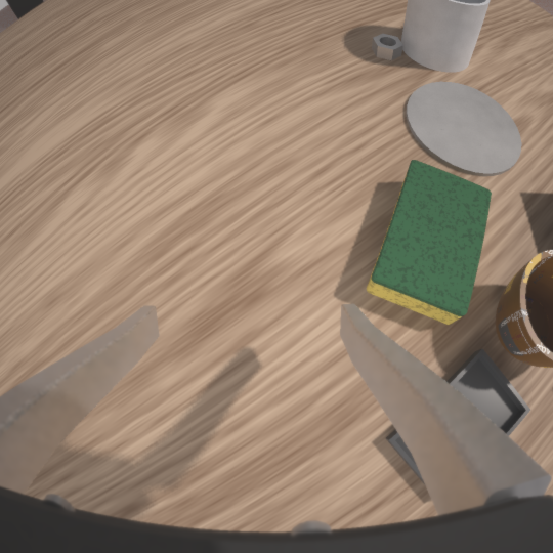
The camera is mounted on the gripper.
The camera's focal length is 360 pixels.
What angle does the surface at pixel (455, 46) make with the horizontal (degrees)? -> 90
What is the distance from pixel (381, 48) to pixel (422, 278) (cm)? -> 22.9
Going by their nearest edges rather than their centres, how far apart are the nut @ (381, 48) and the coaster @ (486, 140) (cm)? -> 4.5
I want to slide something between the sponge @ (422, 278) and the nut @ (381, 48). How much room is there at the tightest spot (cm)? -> 14.3
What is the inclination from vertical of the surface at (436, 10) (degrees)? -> 0
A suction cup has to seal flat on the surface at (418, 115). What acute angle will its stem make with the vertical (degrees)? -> 0
